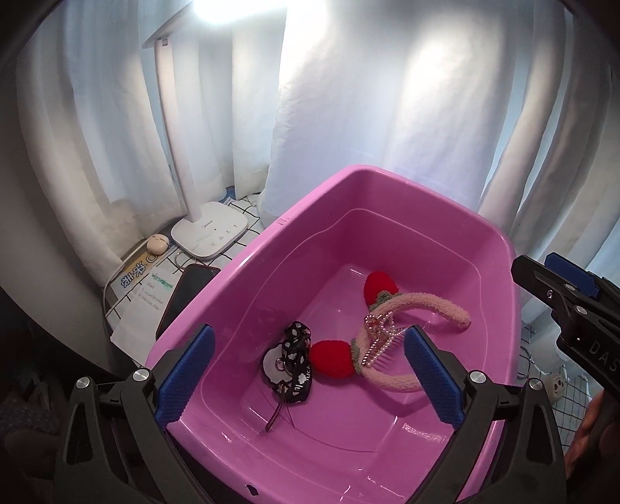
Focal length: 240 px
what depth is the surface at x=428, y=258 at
It's roughly 0.324 m from the lens.
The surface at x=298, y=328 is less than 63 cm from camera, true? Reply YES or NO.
YES.
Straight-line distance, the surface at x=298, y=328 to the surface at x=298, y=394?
The distance is about 0.089 m.
